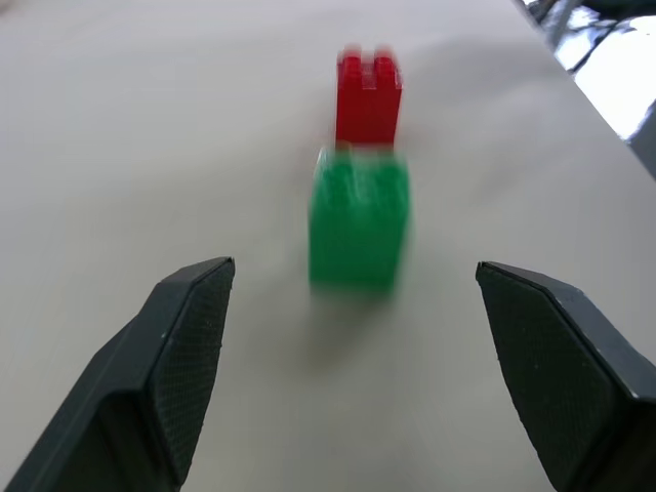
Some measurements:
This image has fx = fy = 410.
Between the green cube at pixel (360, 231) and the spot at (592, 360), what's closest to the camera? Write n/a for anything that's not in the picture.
The spot at (592, 360)
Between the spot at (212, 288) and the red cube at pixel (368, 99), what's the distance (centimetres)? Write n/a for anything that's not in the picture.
~15.7 cm
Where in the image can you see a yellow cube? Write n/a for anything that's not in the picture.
n/a
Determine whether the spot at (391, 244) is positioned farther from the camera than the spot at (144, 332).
Yes
